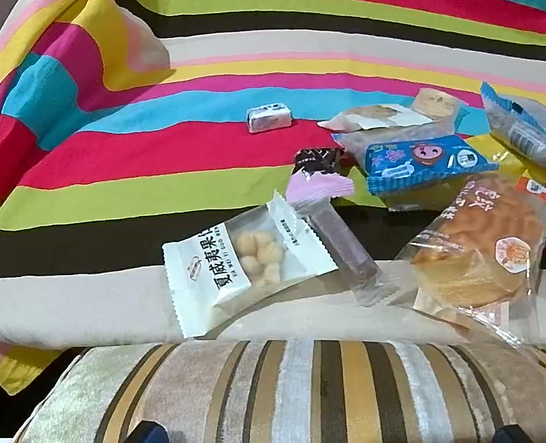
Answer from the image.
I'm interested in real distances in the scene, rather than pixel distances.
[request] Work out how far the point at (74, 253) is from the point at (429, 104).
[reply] 314 millimetres
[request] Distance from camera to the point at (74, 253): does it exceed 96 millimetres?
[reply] yes
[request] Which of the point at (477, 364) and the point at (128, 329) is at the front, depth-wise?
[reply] the point at (477, 364)
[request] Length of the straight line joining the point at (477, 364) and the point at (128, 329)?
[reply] 172 millimetres
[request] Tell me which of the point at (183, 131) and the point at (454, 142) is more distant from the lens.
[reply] the point at (183, 131)
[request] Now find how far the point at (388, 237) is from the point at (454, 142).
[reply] 77 millimetres
